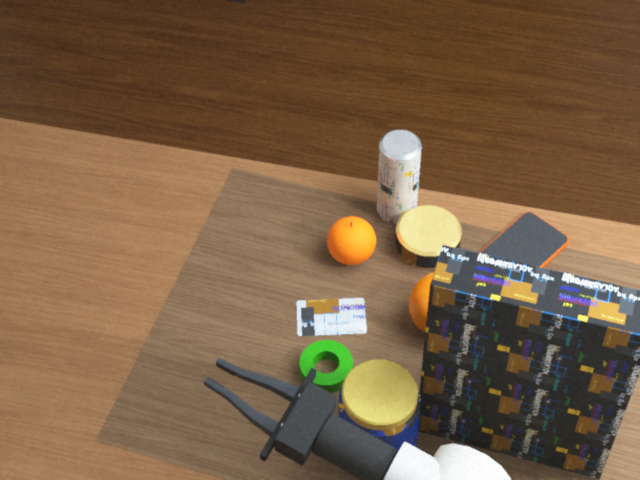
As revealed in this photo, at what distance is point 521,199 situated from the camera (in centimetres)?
254.4

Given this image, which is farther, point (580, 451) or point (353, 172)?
point (353, 172)

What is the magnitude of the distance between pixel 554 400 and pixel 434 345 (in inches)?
5.53

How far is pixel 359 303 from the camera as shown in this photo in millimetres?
1468

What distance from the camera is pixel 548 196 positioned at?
2548 mm

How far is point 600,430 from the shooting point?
1.233m

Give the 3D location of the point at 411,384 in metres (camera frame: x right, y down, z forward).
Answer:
(0.098, 0.155, 1.241)

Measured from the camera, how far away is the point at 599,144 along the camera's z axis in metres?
2.642

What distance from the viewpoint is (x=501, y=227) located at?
5.061 ft

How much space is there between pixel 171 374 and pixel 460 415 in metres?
0.358

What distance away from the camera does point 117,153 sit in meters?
1.638

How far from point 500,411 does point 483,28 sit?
179.3 cm

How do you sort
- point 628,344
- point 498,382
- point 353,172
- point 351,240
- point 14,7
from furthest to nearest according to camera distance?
point 14,7 → point 353,172 → point 351,240 → point 498,382 → point 628,344

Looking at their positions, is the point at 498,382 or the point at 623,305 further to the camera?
the point at 498,382

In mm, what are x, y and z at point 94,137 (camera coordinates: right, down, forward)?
(-323, -147, 1658)

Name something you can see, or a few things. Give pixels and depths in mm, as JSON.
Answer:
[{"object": "card", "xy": [331, 317], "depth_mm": 1455}, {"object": "box", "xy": [528, 360], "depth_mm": 1174}]

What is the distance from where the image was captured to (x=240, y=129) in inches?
105.91

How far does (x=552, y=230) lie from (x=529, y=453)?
0.339 m
